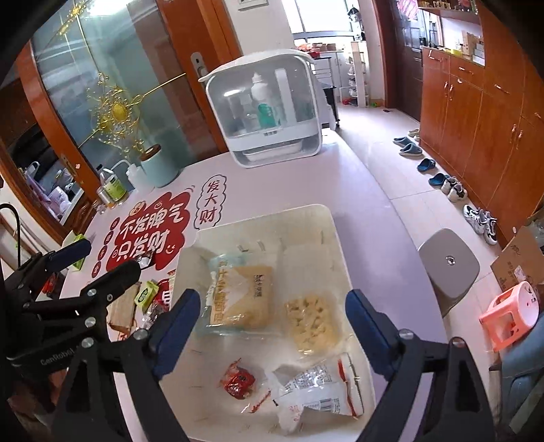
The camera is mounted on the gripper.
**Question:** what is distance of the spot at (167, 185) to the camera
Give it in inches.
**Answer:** It's roughly 25.4 in from the lens.

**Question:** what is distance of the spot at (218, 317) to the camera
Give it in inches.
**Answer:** It's roughly 11.4 in from the lens.

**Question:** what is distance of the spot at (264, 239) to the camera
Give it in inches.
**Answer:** It's roughly 13.7 in from the lens.

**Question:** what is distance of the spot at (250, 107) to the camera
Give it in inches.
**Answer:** It's roughly 17.4 in from the lens.

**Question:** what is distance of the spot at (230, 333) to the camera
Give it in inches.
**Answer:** It's roughly 11.6 in from the lens.

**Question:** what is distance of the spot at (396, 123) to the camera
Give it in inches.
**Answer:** It's roughly 75.5 in from the lens.

